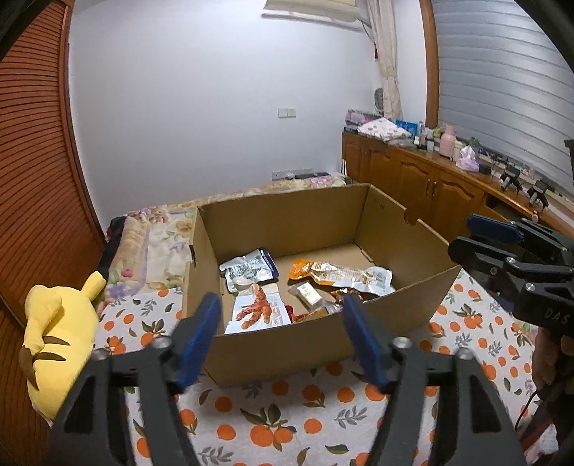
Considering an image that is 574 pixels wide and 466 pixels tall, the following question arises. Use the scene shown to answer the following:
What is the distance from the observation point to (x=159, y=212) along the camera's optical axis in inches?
43.96

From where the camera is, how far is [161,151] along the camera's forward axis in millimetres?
1642

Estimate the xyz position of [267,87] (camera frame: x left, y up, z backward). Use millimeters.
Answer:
(157, 1245, -1685)

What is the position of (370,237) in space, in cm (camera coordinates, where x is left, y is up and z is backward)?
(-15.1, -0.8, -40.1)

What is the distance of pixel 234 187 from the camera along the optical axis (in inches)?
81.45

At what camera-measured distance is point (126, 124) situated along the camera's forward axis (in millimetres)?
1399

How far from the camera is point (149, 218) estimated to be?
3.433 ft

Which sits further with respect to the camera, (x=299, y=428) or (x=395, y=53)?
(x=395, y=53)

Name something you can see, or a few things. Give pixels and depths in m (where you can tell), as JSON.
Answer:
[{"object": "silver-blue packet", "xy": [248, 268], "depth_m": 0.360}, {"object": "orange packet", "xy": [328, 274], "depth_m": 0.352}, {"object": "chicken-feet packet", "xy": [256, 312], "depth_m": 0.244}, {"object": "yellow plush toy", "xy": [55, 336]}, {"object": "orange-print cloth", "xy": [284, 429], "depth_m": 0.173}, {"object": "open cardboard box", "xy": [284, 344], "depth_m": 0.176}]

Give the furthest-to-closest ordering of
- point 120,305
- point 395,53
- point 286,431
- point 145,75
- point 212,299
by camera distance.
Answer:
point 395,53 → point 145,75 → point 120,305 → point 286,431 → point 212,299

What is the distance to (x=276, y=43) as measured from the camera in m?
1.480

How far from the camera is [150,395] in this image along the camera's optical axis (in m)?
0.043

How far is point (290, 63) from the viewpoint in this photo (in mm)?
1620

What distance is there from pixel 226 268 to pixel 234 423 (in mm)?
240

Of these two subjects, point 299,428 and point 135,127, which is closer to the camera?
point 299,428

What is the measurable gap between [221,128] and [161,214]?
101.4 centimetres

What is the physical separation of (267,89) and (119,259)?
1732 mm

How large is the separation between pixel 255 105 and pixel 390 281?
1.870 metres
